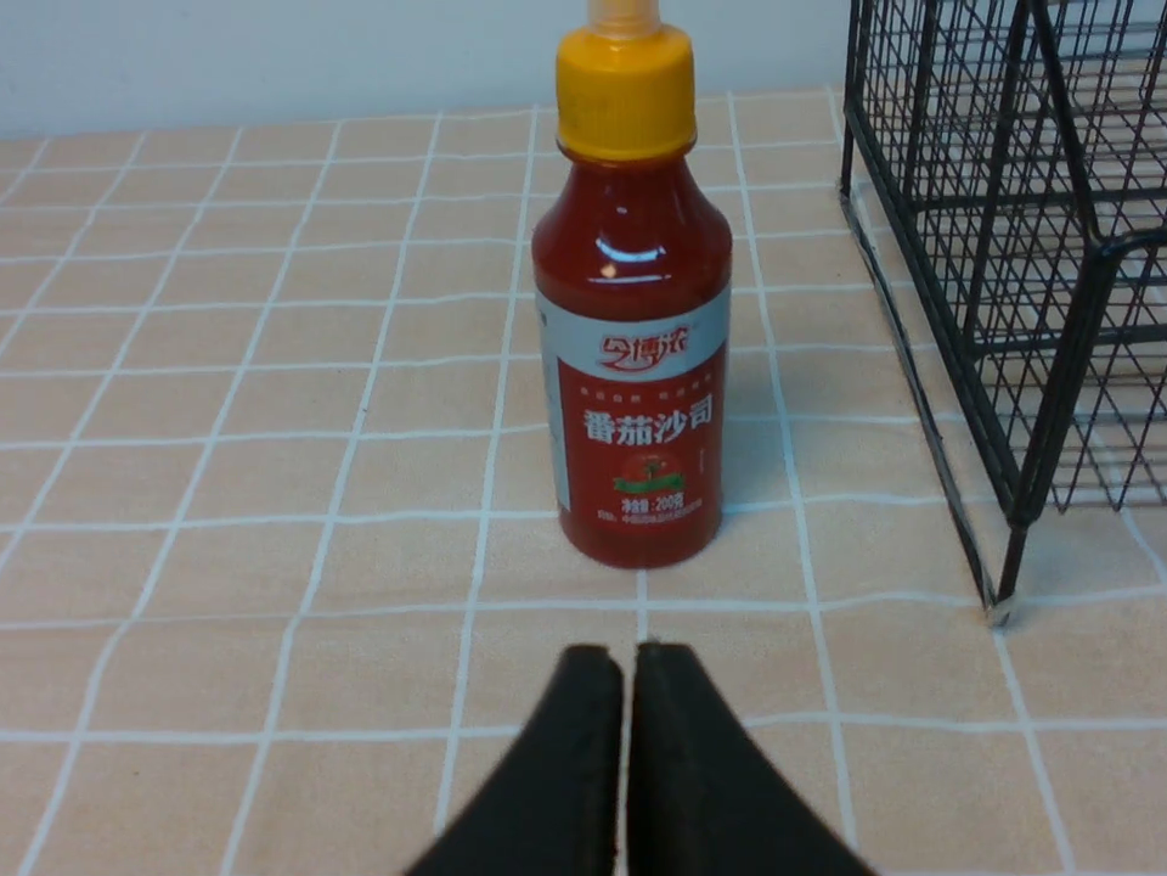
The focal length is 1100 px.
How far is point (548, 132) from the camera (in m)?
0.533
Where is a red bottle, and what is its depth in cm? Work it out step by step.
Location: (630, 247)
Endpoints: (536, 284), (729, 284)
Size in the image = 729 - 536 = 193 px
Physical size ≈ 4.7 cm
Distance = focal length × physical size / size in the image = 1100 × 4.7 / 193 = 26.8 cm
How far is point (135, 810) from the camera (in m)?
0.266
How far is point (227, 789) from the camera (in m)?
0.270
